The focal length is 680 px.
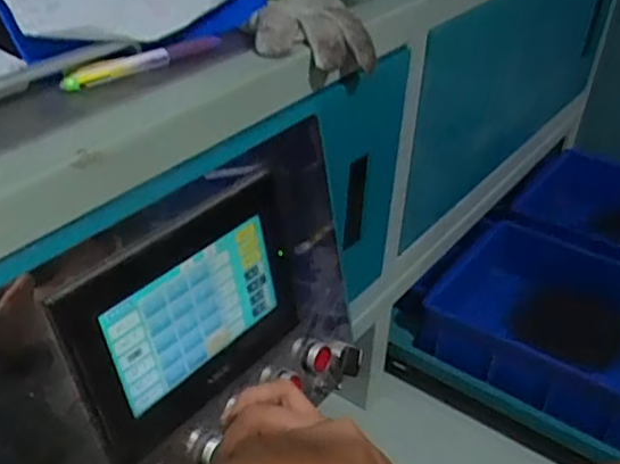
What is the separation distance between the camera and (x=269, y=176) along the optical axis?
1.764 ft

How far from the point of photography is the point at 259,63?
1.822 feet

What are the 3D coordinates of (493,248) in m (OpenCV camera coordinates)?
(0.281, 0.026, 1.045)

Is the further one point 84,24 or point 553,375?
point 553,375

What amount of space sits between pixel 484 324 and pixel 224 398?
60.6 centimetres

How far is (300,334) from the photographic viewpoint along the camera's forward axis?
60.1 cm

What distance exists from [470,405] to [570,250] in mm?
294

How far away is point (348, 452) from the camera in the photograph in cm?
31.1

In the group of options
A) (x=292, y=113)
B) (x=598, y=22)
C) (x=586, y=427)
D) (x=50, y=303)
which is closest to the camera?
(x=50, y=303)

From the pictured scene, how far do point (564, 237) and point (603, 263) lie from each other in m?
0.068

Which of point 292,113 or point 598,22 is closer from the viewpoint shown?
point 292,113

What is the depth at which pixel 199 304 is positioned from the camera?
48.6 cm

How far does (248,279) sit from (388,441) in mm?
543

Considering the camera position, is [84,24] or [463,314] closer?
[84,24]

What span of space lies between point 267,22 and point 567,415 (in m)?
0.628

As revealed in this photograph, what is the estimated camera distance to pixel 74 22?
0.509 m

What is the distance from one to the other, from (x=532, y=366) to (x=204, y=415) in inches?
19.91

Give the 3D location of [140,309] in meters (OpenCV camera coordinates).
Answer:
(-0.112, 0.052, 0.446)

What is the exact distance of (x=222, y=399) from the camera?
541 millimetres

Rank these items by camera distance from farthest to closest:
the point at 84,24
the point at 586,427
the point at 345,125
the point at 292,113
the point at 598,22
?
the point at 598,22
the point at 586,427
the point at 345,125
the point at 292,113
the point at 84,24

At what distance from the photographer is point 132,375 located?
45.3 centimetres

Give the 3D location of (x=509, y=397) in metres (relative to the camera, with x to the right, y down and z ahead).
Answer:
(0.265, 0.220, 0.898)

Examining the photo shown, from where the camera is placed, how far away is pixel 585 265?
1.035 meters
